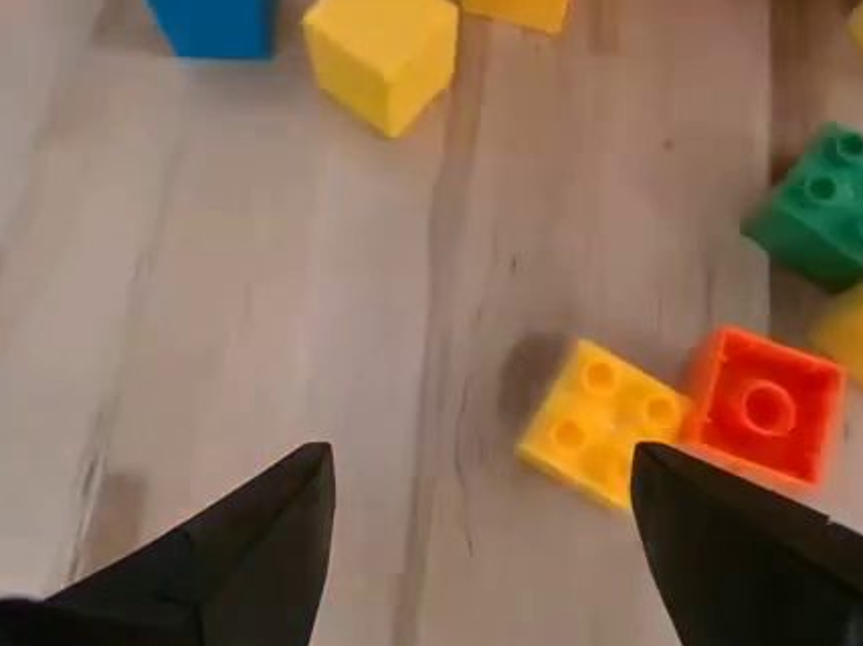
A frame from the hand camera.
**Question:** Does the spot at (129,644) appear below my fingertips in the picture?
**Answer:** Yes.

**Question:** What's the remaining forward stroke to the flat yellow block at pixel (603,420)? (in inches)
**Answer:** ~1.9 inches.

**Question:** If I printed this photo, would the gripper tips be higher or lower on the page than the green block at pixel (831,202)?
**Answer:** Lower.

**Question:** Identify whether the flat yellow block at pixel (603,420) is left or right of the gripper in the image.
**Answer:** Right.

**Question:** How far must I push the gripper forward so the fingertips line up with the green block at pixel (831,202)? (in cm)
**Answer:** ~7.6 centimetres.

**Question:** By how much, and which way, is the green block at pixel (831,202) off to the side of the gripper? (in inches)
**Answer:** Right 3.7 inches.

